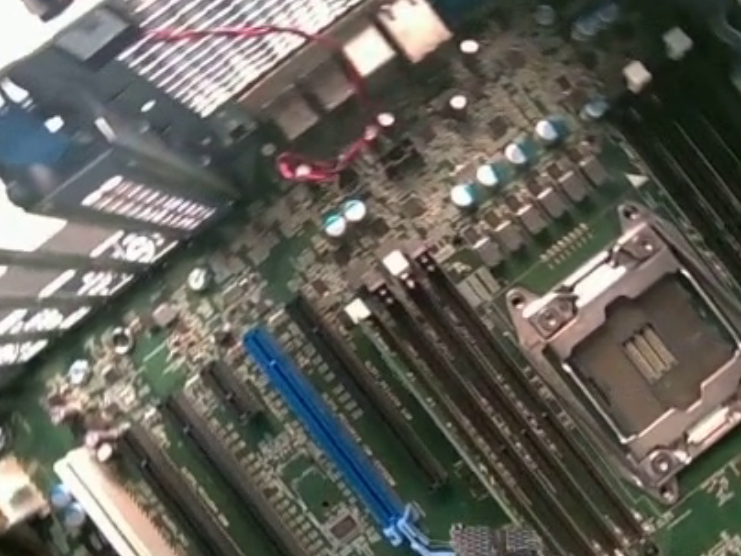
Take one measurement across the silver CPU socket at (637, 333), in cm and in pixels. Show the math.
Real size ≈ 8.3 cm
Endpoints: (584, 268), (721, 435)
Size in pixels = √((721 − 584)² + (435 − 268)²) = 216 px
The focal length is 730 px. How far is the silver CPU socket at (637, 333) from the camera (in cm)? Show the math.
Depth = focal length × real size / size in pixels = 730 × 8.3 / 216 = 28.1 cm
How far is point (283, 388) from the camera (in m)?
0.271
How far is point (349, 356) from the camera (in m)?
0.273
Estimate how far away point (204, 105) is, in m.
0.238
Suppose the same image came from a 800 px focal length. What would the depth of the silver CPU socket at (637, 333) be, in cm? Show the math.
Depth = focal length × real size / size in pixels = 800 × 8.3 / 216 = 30.7 cm
